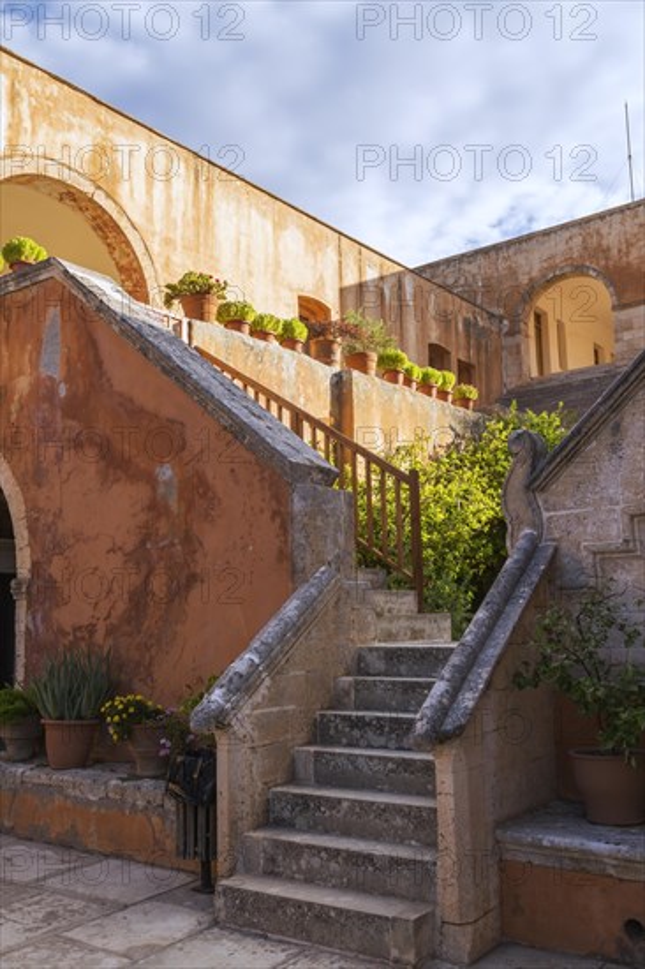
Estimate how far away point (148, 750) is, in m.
5.773
